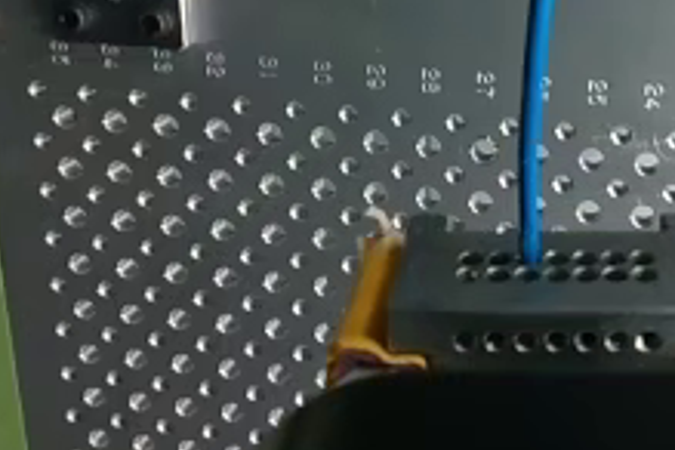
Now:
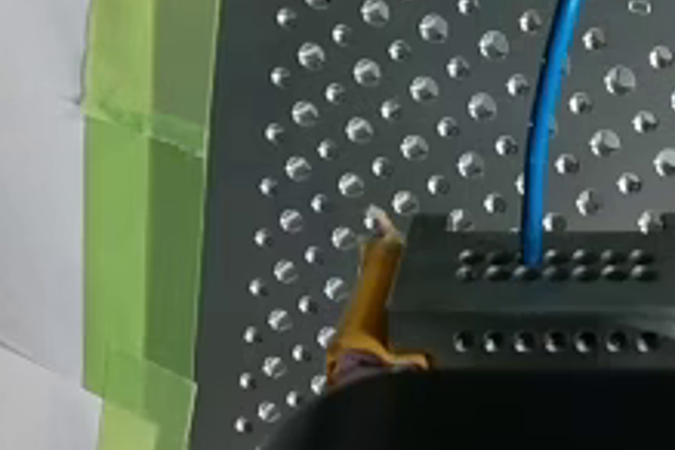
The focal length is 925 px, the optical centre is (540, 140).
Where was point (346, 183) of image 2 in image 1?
[123, 267]
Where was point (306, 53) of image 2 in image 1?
[66, 166]
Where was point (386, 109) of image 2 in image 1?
[142, 198]
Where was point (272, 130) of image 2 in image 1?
[51, 236]
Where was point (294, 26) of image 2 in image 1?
[50, 146]
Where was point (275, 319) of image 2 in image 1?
[90, 396]
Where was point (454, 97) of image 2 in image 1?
[195, 178]
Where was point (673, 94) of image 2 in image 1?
[363, 140]
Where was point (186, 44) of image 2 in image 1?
out of view
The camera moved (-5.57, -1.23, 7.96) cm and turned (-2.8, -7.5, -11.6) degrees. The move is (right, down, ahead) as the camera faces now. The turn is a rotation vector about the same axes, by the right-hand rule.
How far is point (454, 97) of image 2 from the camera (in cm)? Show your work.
In image 1: (195, 178)
Lens distortion: small
Corrected for the turn = (195, 178) rotated by (2.8, 7.5, 11.6) degrees = (330, 77)
Shift in x = 330 − 454 = -124 px
Pixels from centre = 330 − 540 = -210 px
Depth = (focal length × move right − pixels from centre × move ahead) ÷ shift = (925 × (-5.57) − (-210) × 7.96) ÷ (-124) = (-5152.25 − (-1671.6)) ÷ (-124) = -3480.65 ÷ (-124) = 28.1 cm
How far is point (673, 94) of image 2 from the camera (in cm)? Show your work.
In image 1: (363, 140)
Lens distortion: small
Corrected for the turn = (363, 140) rotated by (2.8, 7.5, 11.6) degrees = (493, 72)
Shift in x = 493 − 673 = -180 px
Pixels from centre = 493 − 540 = -47 px
Depth = (focal length × move right − pixels from centre × move ahead) ÷ shift = (925 × (-5.57) − (-47) × 7.96) ÷ (-180) = (-5152.25 − (-374.12)) ÷ (-180) = -4778.13 ÷ (-180) = 26.5 cm
